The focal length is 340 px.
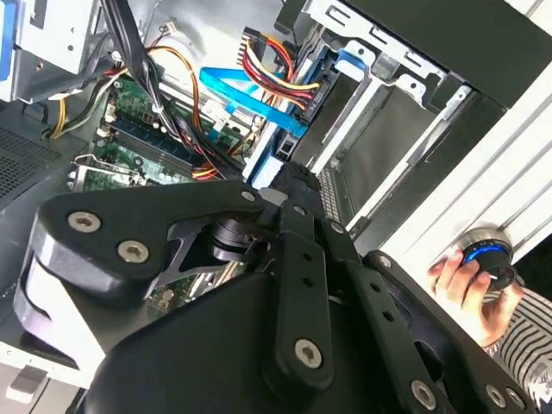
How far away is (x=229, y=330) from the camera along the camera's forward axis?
68 mm

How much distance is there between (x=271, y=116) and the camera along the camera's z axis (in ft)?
0.678

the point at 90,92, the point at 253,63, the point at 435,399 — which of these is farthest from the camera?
the point at 90,92

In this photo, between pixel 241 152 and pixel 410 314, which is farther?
pixel 241 152

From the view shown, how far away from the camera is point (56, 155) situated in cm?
34.6

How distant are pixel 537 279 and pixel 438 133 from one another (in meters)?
0.627

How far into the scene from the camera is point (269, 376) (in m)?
0.060

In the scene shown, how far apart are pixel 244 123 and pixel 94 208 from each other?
0.303m

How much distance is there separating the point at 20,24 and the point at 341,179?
0.276 meters

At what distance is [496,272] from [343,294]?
1.296 ft

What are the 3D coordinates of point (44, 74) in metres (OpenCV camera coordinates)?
(-0.154, -0.088, 0.226)

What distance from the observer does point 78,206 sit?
0.073 meters

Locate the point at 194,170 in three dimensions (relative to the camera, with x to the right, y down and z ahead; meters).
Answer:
(-0.074, -0.033, 0.319)

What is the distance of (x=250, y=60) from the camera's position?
0.674ft

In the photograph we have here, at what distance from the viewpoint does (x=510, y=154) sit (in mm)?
376

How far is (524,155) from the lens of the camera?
375 millimetres

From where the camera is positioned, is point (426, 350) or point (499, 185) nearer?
point (426, 350)

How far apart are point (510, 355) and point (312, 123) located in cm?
63.8

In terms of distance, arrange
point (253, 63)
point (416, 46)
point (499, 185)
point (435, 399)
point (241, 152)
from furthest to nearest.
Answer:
point (499, 185), point (241, 152), point (253, 63), point (416, 46), point (435, 399)

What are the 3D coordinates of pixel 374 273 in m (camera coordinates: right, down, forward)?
(0.030, 0.020, 0.101)

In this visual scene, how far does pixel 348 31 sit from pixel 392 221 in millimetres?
116

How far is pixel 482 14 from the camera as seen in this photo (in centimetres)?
15.9

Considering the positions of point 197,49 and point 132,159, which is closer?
point 197,49
